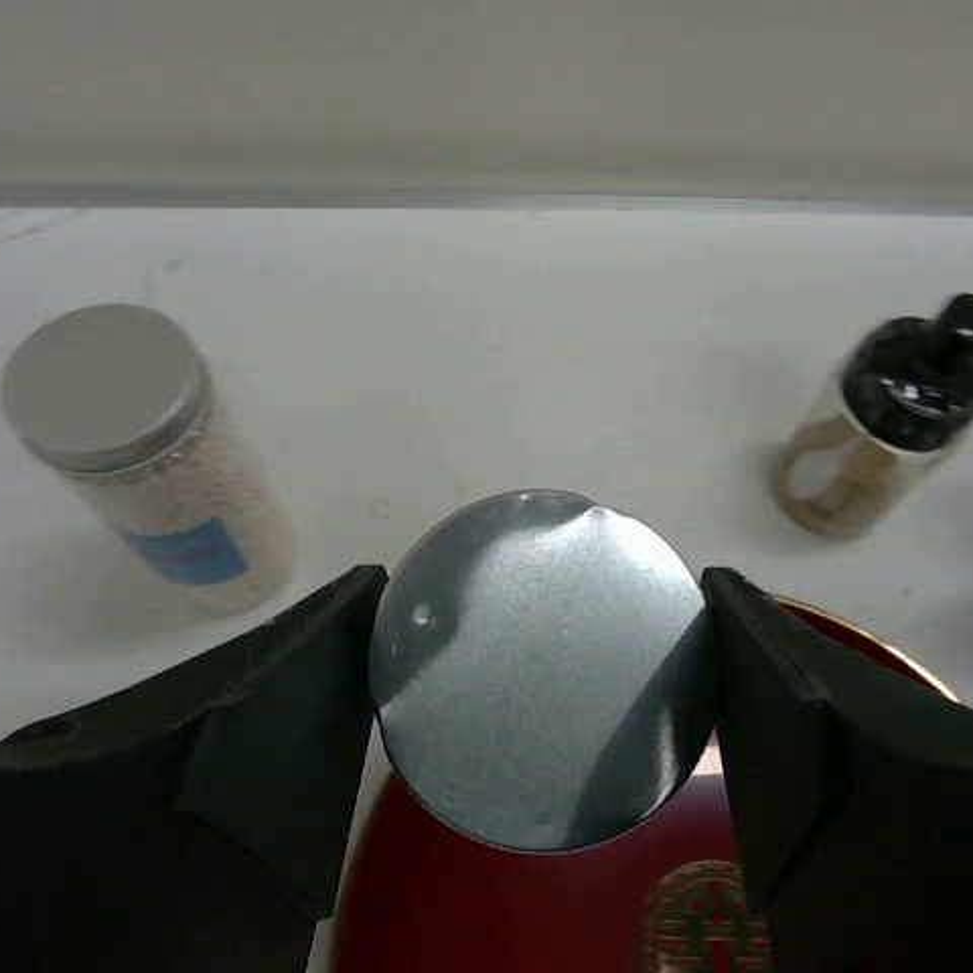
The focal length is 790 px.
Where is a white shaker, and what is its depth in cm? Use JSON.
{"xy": [108, 394], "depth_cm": 24.3}
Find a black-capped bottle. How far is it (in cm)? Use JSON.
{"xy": [896, 406], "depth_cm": 32.7}
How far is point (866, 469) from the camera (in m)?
0.363
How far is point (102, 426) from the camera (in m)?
0.239
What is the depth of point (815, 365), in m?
0.469
